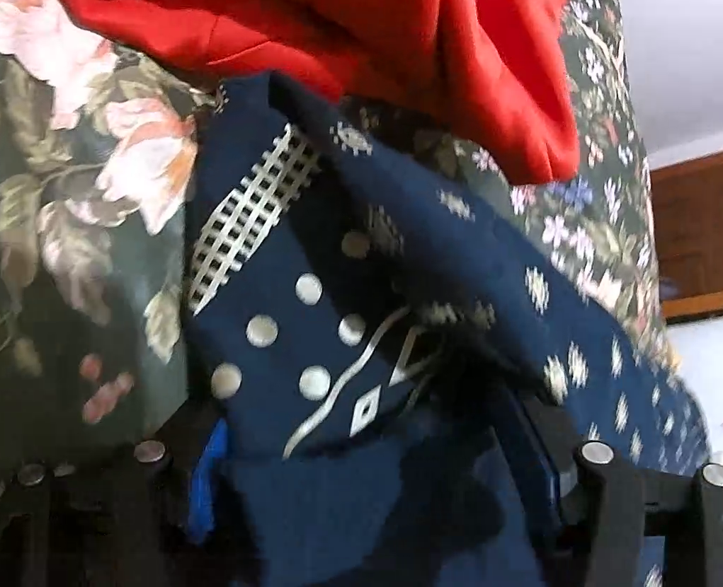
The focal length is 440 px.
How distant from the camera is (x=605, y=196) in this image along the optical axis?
0.224 m

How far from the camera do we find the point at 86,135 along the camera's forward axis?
3.52 inches

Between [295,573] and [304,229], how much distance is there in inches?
3.34

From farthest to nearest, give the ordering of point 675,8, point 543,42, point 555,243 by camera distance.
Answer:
point 675,8, point 555,243, point 543,42

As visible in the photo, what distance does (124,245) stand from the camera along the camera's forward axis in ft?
0.314

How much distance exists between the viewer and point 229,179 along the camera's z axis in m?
0.104

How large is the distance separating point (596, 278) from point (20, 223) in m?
0.215

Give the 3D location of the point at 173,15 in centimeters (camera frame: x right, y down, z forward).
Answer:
(-5.5, -7.8, 9.8)

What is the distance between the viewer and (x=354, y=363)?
0.112 meters

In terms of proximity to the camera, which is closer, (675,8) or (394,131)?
(394,131)

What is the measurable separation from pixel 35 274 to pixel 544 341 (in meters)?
0.117

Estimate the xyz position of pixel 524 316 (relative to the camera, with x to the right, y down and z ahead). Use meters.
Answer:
(0.039, 0.006, 0.100)

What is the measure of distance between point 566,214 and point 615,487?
0.486ft

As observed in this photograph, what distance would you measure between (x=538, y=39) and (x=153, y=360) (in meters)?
0.156

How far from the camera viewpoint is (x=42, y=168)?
0.077m

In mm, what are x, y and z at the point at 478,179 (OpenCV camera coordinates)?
(46, -44, 163)

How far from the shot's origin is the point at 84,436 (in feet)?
0.257

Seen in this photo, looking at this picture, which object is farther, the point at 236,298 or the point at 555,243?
the point at 555,243

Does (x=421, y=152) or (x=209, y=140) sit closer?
(x=209, y=140)

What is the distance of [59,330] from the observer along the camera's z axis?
78 mm

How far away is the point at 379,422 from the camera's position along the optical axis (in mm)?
113

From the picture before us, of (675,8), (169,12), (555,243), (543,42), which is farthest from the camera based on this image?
(675,8)

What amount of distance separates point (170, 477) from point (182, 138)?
8.8 centimetres
